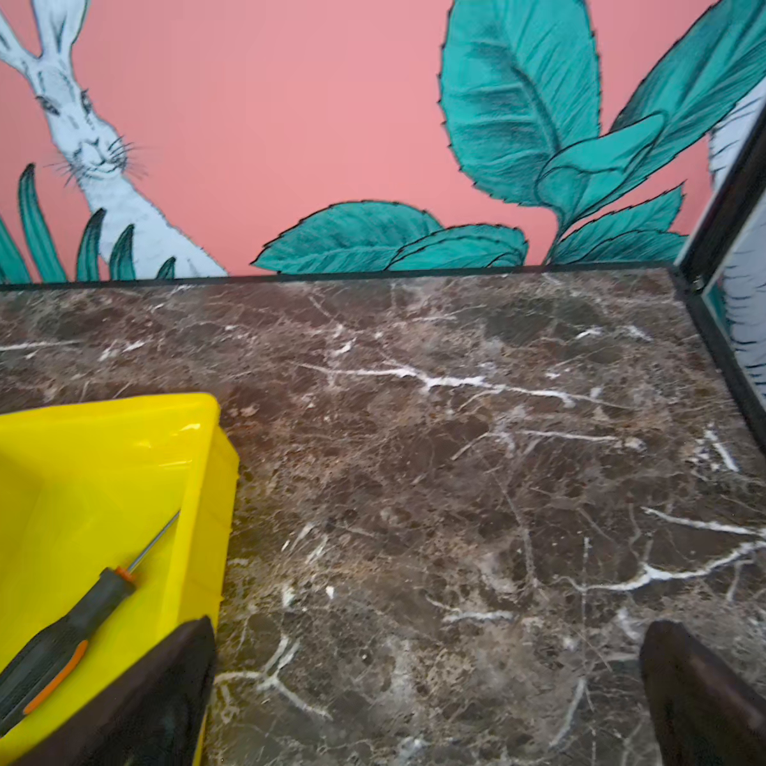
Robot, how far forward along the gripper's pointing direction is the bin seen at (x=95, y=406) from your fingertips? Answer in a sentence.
The forward distance from the fingertips along the gripper's axis to the bin seen at (x=95, y=406) is 21.0 cm.
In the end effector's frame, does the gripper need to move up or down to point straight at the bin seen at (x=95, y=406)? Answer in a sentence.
To aim directly at the bin seen at (x=95, y=406), the end effector must shift, in its own frame, down.
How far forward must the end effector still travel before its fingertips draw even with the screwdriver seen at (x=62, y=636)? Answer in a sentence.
The remaining forward travel before the fingers are even with the screwdriver seen at (x=62, y=636) is 11.2 cm.
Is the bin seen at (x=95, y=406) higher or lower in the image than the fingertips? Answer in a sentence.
The bin seen at (x=95, y=406) is higher in the image.
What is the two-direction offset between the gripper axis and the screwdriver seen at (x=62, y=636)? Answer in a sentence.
To line the gripper up with the screwdriver seen at (x=62, y=636) in its own frame, it should move 21.8 cm to the left and 15.2 cm down.
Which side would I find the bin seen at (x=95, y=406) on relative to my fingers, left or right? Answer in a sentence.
To grasp the bin seen at (x=95, y=406), the jaws have to slide left.
